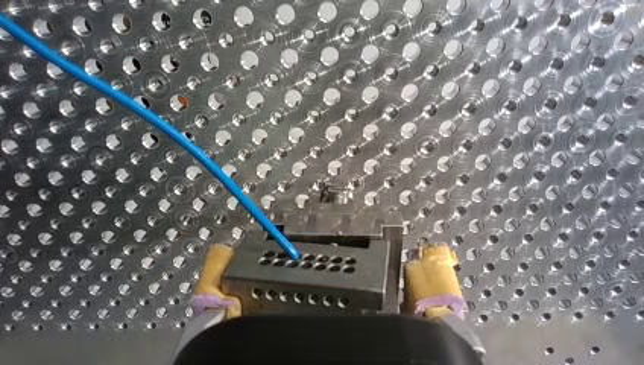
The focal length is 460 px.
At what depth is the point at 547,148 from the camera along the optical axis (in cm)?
24.6

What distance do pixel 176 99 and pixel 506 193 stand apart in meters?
0.19

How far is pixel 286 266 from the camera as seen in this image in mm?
147

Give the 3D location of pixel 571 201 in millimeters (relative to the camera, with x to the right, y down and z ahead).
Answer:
(140, 3, 259)

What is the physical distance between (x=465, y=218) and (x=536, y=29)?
0.346 feet

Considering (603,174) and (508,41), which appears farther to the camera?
(603,174)

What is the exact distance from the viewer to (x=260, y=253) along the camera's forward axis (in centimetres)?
15.6

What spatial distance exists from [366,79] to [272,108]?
0.05m

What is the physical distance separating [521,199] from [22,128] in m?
0.28

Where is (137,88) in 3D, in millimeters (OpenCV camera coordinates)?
(-97, -55, 239)

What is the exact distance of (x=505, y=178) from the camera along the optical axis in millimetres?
255

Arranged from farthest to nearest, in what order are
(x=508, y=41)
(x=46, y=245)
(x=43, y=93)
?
(x=46, y=245), (x=43, y=93), (x=508, y=41)

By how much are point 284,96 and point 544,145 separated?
140 mm

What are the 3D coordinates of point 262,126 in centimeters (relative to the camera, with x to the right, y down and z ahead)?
(-3.3, -3.7, 24.5)

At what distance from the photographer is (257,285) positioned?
0.14 meters

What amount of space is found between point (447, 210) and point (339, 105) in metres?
0.09

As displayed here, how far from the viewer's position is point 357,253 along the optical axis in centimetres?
15.0

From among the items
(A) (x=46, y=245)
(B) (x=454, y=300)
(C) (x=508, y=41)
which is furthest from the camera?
(A) (x=46, y=245)

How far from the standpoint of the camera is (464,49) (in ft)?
0.73

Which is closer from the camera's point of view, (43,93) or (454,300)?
(454,300)

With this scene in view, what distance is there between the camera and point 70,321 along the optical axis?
313mm

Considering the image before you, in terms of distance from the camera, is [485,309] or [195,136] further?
[485,309]

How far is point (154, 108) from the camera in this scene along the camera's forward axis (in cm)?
24.4
